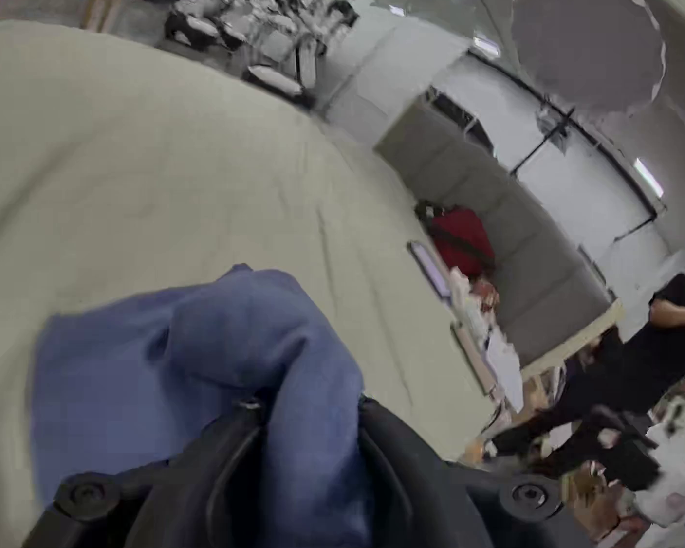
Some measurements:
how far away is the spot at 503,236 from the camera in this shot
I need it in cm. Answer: 80.4 cm.
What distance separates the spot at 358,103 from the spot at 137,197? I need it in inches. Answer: 124.2 in.
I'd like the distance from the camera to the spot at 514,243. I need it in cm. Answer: 77.7 cm.
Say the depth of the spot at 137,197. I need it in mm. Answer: 220 mm.
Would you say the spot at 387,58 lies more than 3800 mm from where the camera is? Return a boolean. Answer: False
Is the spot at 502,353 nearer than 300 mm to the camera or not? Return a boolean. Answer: False
